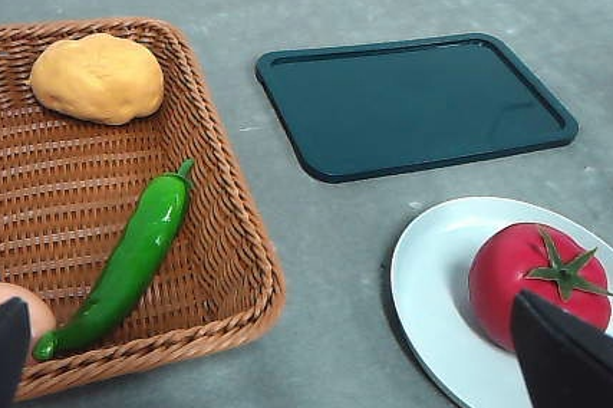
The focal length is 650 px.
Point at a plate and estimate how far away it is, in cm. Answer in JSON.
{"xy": [442, 306], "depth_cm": 43.6}
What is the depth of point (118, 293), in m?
0.369
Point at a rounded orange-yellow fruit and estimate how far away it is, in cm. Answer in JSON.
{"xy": [99, 78], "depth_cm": 46.0}
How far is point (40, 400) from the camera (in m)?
0.360
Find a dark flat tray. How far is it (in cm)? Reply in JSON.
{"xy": [414, 107], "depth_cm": 58.8}
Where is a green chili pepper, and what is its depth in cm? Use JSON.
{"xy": [131, 257], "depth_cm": 38.7}
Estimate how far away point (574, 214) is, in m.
0.523
